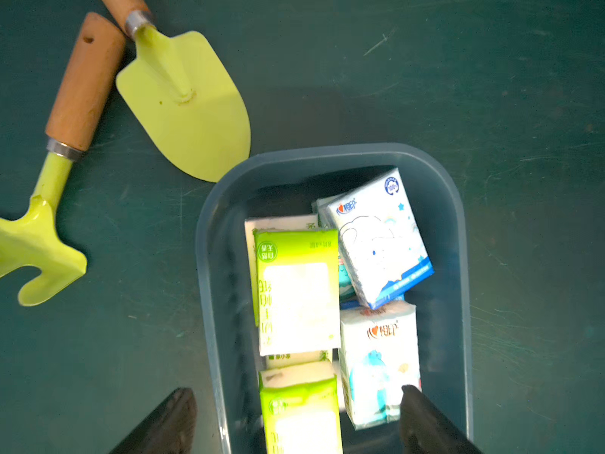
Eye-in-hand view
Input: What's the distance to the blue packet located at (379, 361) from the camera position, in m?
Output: 0.170 meters
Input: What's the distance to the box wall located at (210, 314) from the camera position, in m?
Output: 0.140 meters
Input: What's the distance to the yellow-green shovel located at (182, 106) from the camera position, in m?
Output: 0.184 meters
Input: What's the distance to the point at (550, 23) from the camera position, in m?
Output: 0.240 meters
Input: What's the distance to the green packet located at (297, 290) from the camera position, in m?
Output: 0.161 meters
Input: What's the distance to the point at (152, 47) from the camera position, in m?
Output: 0.176 meters
